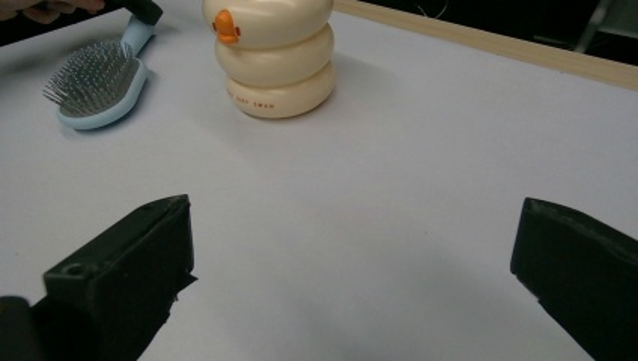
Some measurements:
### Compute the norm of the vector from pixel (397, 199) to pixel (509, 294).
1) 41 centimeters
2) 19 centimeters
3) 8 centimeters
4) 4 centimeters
3) 8 centimeters

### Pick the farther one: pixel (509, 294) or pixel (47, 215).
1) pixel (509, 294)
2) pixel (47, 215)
2) pixel (47, 215)

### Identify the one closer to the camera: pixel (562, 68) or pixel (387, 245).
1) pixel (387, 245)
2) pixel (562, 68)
1) pixel (387, 245)

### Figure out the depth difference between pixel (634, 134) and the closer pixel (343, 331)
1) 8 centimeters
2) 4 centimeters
1) 8 centimeters

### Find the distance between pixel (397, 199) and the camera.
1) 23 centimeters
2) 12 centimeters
1) 23 centimeters

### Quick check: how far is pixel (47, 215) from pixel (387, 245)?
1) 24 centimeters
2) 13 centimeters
1) 24 centimeters

